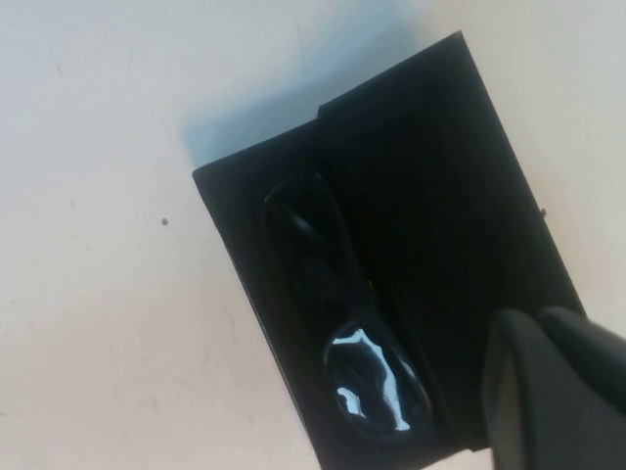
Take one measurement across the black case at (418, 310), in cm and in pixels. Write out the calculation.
Real size ≈ 17.0 cm
Endpoints: (326, 104), (479, 447)
Size in the image = √((479 - 326)² + (447 - 104)²) = 376 px
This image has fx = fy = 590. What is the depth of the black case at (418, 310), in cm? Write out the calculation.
Distance = focal length · real size / size in the image = 590 · 17.0 / 376 = 26.7 cm
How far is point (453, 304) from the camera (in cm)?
26.4
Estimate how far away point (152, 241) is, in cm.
31.4
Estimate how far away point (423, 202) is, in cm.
26.4
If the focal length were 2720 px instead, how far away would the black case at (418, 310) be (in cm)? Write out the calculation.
Distance = focal length · real size / size in the image = 2720 · 17.0 / 376 = 123.0 cm
